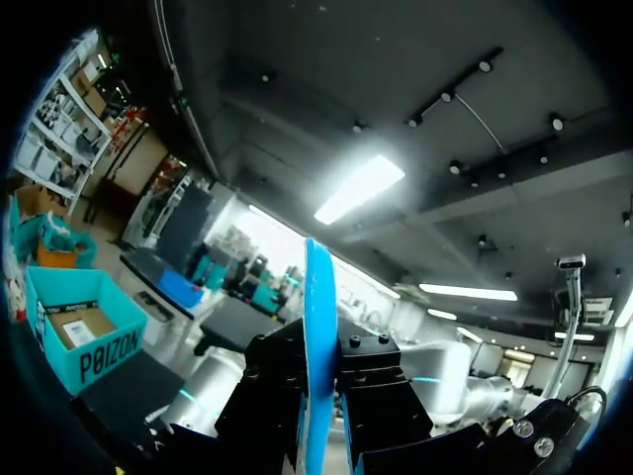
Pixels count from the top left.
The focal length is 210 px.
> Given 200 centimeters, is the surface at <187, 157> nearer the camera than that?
no
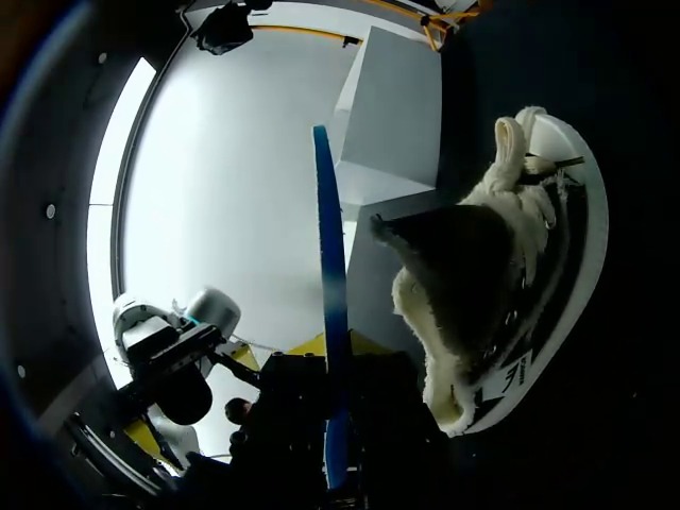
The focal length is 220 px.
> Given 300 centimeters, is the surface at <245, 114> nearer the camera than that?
yes
